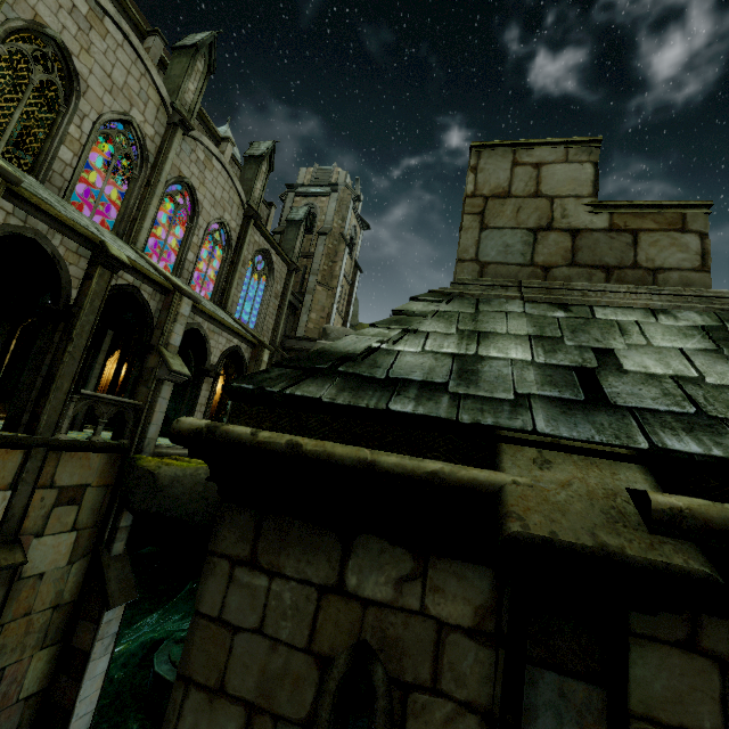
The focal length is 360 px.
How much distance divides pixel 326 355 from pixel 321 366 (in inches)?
3.2

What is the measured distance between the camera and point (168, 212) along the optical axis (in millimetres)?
22922

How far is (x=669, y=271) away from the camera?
11.0 ft

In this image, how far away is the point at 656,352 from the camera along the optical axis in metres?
2.56

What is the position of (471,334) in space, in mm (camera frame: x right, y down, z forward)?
(850, -241, 2908)

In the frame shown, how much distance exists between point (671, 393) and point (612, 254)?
1.89 m

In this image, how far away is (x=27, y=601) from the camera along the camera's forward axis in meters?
9.23

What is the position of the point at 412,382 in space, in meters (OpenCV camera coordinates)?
(0.32, 0.12, 2.43)

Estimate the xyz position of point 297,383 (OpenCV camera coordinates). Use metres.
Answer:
(-0.44, 0.12, 2.42)

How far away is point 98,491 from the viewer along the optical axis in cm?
1077

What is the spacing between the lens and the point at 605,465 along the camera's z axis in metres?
1.82

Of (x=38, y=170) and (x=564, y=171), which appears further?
(x=38, y=170)

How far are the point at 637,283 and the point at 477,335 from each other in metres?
1.79

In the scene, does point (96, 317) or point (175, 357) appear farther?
point (175, 357)

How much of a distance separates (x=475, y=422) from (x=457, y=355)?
2.51ft

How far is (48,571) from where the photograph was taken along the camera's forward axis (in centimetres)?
964

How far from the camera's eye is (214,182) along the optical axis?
1842 cm

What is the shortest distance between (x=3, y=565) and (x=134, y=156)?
14226 mm

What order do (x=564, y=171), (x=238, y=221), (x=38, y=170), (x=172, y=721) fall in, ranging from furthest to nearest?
1. (x=238, y=221)
2. (x=38, y=170)
3. (x=564, y=171)
4. (x=172, y=721)

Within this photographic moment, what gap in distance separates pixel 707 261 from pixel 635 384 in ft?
6.81

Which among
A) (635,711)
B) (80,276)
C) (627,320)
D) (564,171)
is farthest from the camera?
(80,276)

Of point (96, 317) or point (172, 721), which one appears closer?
point (172, 721)

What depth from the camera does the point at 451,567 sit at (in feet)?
6.15
